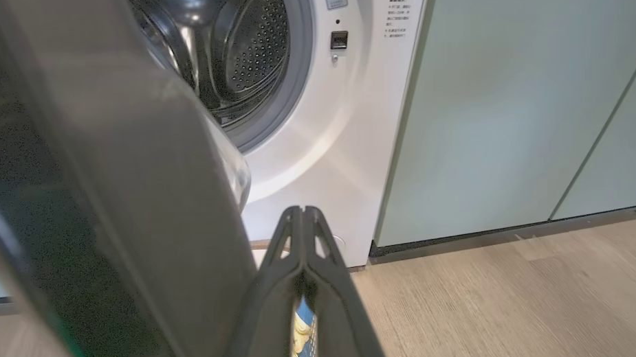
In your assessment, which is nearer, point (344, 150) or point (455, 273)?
point (344, 150)

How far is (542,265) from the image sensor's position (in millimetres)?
785

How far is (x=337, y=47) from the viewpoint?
42.4 cm

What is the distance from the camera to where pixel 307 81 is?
44.6 cm

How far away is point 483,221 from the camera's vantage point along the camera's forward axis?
71.7 centimetres

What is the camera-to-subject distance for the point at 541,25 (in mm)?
454

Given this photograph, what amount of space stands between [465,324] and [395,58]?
0.519 meters

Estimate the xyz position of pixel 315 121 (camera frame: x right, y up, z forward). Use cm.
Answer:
(-0.2, 8.1, 48.4)

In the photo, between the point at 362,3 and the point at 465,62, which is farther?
the point at 465,62

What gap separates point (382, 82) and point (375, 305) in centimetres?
44.2

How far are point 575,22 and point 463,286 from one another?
52.2 cm

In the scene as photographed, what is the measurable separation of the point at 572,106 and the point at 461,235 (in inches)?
12.56

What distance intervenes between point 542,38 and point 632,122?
346mm

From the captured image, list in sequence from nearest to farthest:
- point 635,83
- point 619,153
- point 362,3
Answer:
point 362,3
point 635,83
point 619,153

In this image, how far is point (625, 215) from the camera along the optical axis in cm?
93.1

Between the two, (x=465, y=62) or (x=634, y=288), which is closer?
(x=465, y=62)

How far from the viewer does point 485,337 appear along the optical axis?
63.8 centimetres

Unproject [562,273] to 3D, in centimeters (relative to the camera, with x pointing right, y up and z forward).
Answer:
(54.7, -21.4, 76.5)

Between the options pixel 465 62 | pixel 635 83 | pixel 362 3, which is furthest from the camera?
pixel 635 83

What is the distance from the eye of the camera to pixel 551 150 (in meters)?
0.623

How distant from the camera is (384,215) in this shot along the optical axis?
0.627 m

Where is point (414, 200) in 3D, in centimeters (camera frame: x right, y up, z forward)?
(17.6, -4.0, 62.1)

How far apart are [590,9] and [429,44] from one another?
24.8 centimetres
